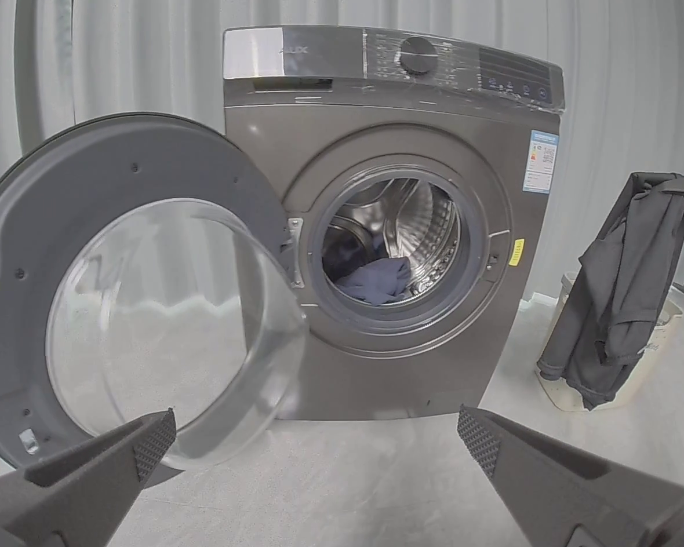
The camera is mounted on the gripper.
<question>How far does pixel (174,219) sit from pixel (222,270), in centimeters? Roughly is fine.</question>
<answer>~9 centimeters</answer>
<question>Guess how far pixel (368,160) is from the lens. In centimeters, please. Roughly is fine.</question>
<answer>Looks like 47 centimeters.</answer>
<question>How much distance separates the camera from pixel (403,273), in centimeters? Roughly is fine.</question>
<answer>Its depth is about 78 centimeters.</answer>
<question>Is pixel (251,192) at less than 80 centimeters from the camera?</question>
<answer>yes</answer>
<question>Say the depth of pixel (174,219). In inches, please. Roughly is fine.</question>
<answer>Roughly 10 inches from the viewpoint.</answer>
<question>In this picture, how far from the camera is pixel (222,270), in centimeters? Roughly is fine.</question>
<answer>About 34 centimeters from the camera.</answer>
